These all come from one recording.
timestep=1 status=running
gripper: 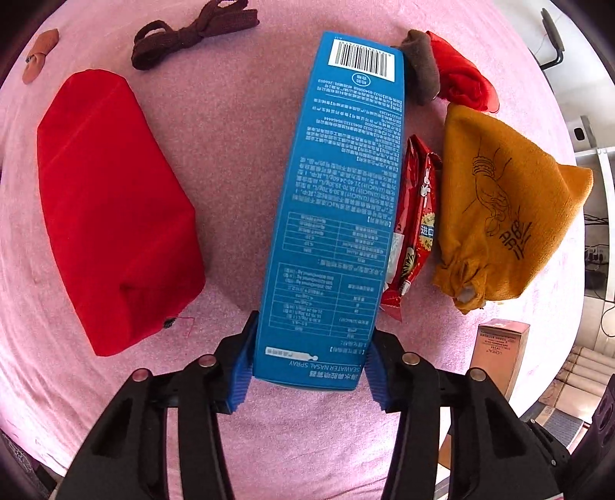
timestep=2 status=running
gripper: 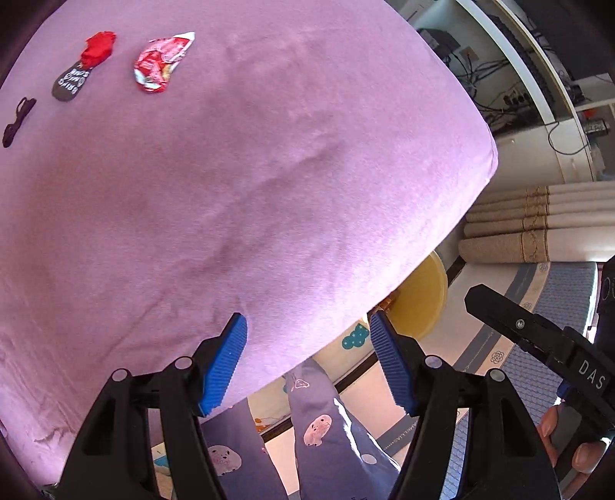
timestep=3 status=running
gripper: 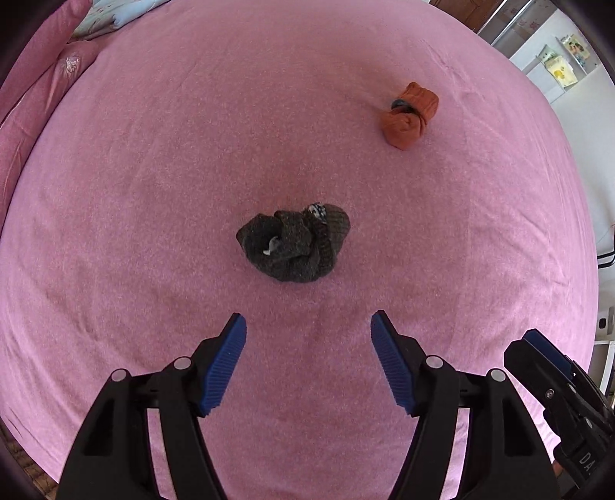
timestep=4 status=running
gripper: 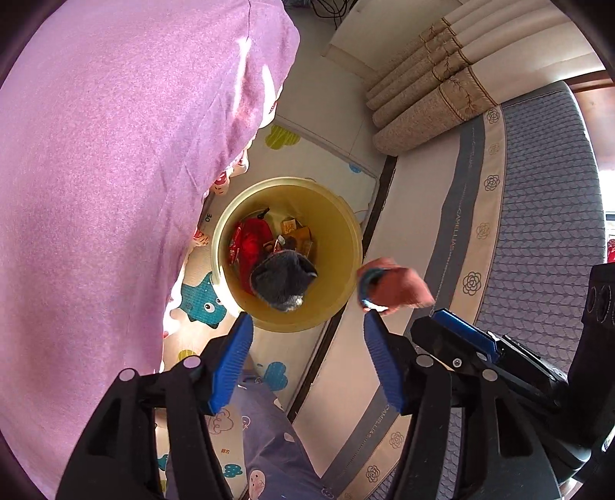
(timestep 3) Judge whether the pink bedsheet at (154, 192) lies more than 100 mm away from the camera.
Yes
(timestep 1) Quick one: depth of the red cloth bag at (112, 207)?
~95 mm
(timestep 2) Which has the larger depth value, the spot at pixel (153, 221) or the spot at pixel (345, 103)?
The spot at pixel (345, 103)
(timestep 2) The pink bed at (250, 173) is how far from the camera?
~206 mm
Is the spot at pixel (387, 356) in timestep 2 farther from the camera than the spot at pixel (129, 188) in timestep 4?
No
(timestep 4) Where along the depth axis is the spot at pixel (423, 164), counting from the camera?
~567 mm
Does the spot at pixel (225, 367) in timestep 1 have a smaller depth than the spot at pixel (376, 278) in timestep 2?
Yes
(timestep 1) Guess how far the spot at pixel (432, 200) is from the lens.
~123 mm
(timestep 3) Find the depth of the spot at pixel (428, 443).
~41 mm
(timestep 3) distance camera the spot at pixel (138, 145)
~178 mm
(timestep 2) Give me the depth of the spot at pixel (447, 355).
~569 mm
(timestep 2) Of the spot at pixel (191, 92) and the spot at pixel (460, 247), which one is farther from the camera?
The spot at pixel (460, 247)
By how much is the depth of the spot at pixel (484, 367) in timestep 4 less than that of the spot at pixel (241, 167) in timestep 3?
112 mm
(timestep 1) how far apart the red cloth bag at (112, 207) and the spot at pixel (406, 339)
~192 mm
